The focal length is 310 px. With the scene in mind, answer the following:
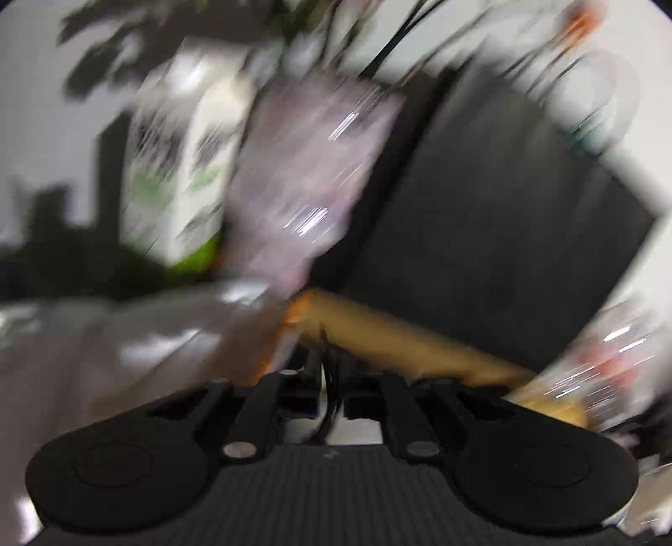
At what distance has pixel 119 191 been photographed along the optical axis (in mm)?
438

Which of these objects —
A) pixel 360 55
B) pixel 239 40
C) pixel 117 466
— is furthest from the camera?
pixel 239 40

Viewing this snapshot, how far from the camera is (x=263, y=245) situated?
11.27 inches

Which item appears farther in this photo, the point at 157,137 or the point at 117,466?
the point at 157,137

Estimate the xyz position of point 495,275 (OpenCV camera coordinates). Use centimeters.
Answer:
(14.7, -0.5, 25.6)

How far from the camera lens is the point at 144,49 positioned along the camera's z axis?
305 millimetres

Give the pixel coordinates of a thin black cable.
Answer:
(332, 404)

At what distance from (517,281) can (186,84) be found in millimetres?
319

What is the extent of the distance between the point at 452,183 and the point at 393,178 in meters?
0.049

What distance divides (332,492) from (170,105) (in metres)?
0.243

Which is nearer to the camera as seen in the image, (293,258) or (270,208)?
(270,208)

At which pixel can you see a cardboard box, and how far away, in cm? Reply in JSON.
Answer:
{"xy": [399, 340], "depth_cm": 23.9}

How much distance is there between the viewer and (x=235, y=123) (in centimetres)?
23.1

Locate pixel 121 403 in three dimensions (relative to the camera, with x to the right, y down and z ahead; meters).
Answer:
(-0.118, 0.068, 0.136)

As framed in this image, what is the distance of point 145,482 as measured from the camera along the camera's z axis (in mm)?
42

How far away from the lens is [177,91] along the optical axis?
0.175 m

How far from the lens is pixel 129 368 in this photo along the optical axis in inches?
5.77

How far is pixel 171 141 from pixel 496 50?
1.070ft

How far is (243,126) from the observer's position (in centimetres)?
24.5
